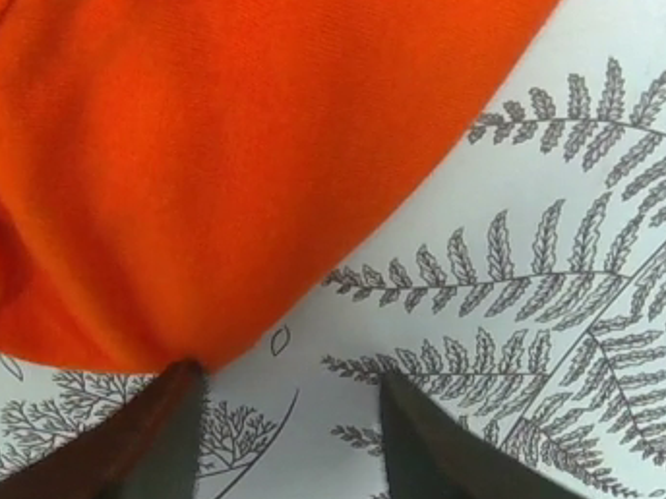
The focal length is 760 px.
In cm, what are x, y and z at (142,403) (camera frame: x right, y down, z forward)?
(-3.0, 2.4, 11.6)

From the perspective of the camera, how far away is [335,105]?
0.12 metres

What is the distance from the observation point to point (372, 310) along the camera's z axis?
0.469 ft

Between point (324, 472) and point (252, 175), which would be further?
point (324, 472)

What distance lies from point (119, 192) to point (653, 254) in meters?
0.09

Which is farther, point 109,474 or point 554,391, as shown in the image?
point 554,391

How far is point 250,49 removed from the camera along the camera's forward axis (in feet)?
0.37

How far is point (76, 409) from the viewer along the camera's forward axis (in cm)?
15.2

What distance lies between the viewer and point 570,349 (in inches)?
5.83

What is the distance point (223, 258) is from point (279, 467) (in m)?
0.06

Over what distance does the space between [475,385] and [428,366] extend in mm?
11

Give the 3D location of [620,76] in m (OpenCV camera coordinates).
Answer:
(0.046, -0.027, 0.124)

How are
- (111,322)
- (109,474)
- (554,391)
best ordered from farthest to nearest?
(554,391)
(111,322)
(109,474)

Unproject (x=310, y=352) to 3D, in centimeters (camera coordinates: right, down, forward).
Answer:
(-0.4, 2.0, 14.7)

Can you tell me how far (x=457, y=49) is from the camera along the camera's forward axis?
0.375 ft

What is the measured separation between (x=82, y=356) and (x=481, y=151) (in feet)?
0.27

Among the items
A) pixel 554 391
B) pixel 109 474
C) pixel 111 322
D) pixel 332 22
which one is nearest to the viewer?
pixel 109 474

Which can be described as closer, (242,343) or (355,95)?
(355,95)

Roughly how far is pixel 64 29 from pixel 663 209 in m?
0.10

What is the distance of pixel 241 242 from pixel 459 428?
46 millimetres

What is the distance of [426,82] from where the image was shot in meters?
0.12

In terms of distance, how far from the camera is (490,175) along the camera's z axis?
13.1cm

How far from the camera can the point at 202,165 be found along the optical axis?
12.0 cm
